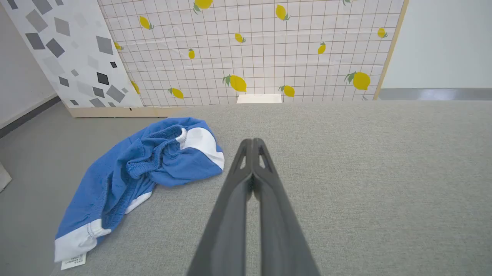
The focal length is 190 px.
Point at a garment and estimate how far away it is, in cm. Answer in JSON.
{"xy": [170, 155], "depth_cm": 27.4}
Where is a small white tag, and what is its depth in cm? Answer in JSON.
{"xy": [77, 261], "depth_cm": 20.6}
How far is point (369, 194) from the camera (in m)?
0.226
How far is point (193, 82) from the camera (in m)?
0.952
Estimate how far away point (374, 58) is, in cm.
79.1
